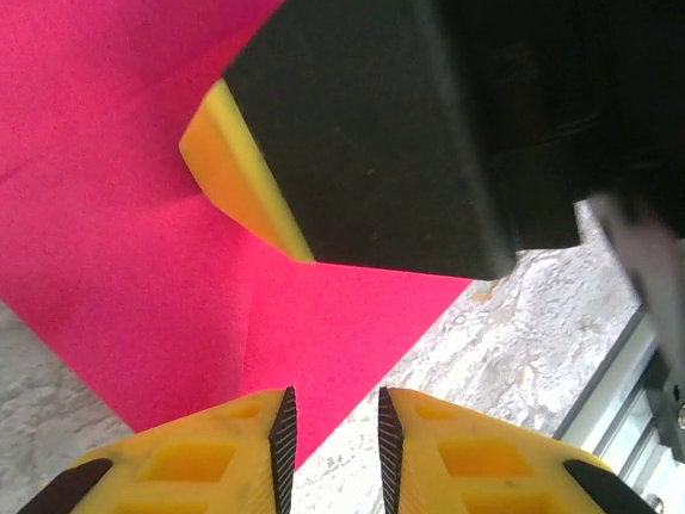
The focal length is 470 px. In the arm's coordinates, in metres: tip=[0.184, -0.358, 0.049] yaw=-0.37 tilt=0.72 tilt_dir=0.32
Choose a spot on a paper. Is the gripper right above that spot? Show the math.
Paper: pixel (98, 190)
Where the gripper would land: (261, 370)
Error right in the picture ≈ -0.038 m
Error up in the picture ≈ 0.045 m
Picture right, in the arm's axes = (cos(yaw), sin(yaw)) = (cos(-0.37), sin(-0.37)) = (0.932, -0.362)
Picture up, in the arm's axes = (-sin(yaw), cos(yaw)) = (0.362, 0.932)
Move = error right × picture right + error up × picture up = -0.038 × (0.932, -0.362) + 0.045 × (0.362, 0.932) = (-0.019, 0.056) m
New position = tip + move = (0.184, -0.358) + (-0.019, 0.056) = (0.165, -0.302) m
Length of the move = √((-0.019)² + 0.056²) = 0.059 m
Lined up (within 0.02 m)? 0.059 ≥ 0.02, so no
